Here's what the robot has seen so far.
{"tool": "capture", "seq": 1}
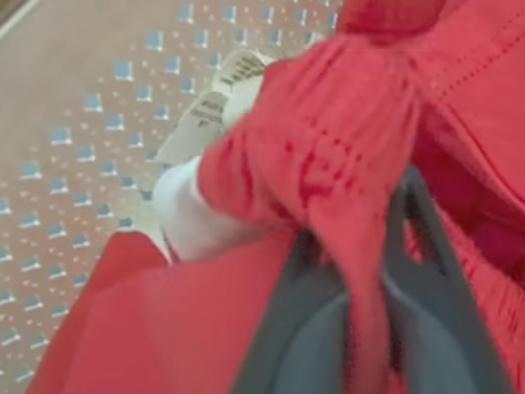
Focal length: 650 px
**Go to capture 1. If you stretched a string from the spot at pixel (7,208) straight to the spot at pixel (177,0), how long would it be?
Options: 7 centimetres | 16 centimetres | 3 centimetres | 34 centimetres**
7 centimetres

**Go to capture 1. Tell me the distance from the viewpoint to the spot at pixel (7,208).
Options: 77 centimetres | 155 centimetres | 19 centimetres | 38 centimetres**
19 centimetres

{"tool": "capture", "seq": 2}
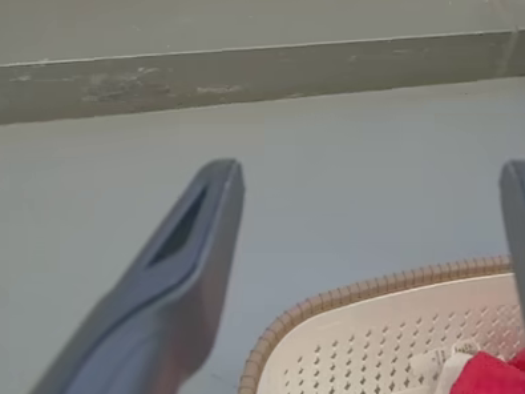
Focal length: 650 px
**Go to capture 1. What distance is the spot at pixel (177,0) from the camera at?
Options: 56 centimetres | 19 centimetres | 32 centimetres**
19 centimetres

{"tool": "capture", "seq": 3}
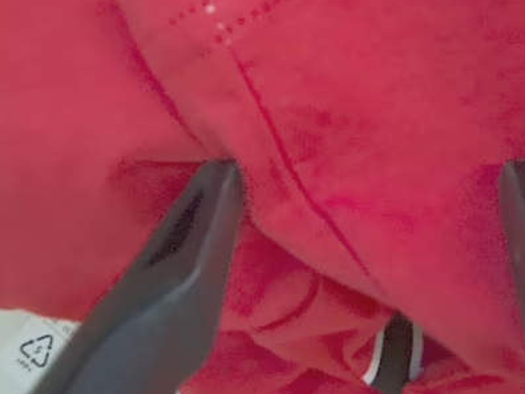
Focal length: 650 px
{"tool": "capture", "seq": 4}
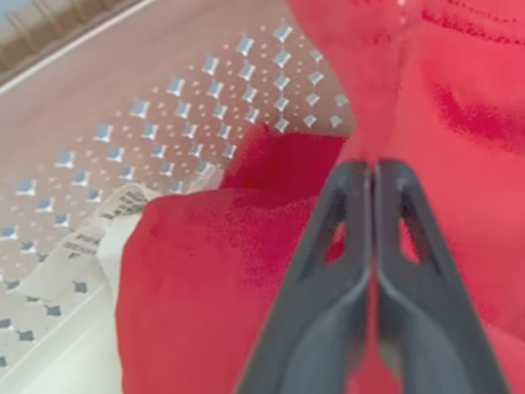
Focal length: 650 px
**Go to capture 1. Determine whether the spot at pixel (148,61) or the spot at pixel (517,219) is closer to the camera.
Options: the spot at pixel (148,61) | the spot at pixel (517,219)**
the spot at pixel (517,219)

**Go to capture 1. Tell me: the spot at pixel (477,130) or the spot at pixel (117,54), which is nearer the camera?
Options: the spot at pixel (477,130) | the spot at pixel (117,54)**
the spot at pixel (477,130)

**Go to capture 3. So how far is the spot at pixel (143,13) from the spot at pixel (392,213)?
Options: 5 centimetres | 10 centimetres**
5 centimetres

